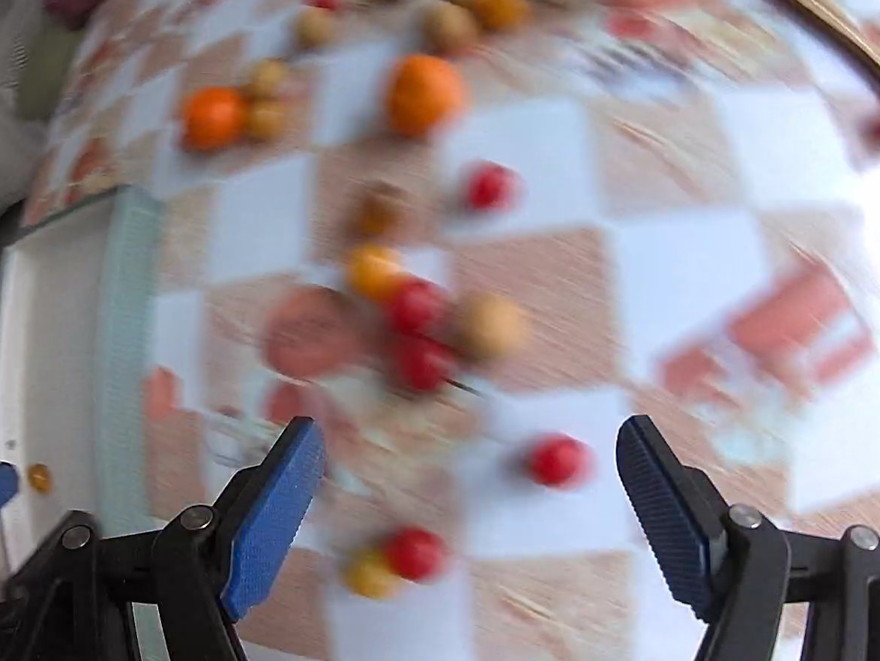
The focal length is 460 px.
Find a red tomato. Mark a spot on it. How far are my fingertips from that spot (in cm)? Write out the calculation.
Where the fingertips would meet: at (473, 431), depth ≈ 12.9 cm
Red tomato: at (558, 461), depth ≈ 14.7 cm
Forward = object depth − fingertip depth = 14.7 − 12.9 = 1.8 cm
Right of the fingertips ≈ 2.9 cm
Down from the fingertips ≈ 1.7 cm
Straight-line distance = √(forward² + right² + down²) = √(1.8² + 2.9² + 1.7²) = 3.8 cm
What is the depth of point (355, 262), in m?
0.18
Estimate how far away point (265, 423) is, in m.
0.19
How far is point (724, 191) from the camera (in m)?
0.17
